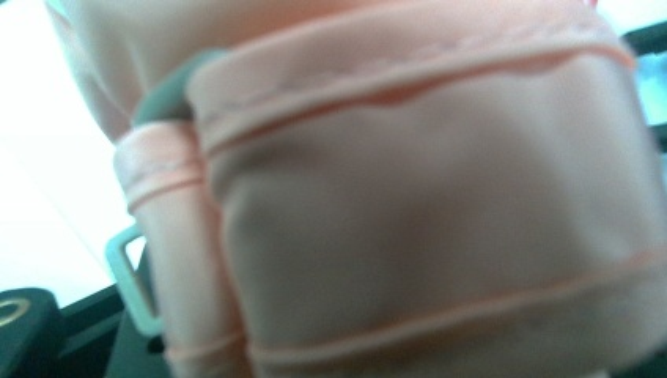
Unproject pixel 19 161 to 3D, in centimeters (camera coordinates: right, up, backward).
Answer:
(-21.5, 1.9, -23.2)

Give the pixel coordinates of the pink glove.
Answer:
(409,213)

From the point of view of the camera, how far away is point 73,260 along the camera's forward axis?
8.22 inches

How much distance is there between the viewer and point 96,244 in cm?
21.7

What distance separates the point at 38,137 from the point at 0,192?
46 millimetres

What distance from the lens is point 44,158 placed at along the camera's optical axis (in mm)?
235

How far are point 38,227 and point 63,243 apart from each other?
19mm

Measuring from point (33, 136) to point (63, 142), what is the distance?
22 millimetres

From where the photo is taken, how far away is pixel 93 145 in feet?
0.78

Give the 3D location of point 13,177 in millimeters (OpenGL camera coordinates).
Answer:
(-214, 8, -226)

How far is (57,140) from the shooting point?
0.24 meters

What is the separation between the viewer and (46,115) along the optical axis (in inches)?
9.65

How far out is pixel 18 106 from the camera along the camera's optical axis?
0.810 feet

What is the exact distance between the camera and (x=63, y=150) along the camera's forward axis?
0.24 metres
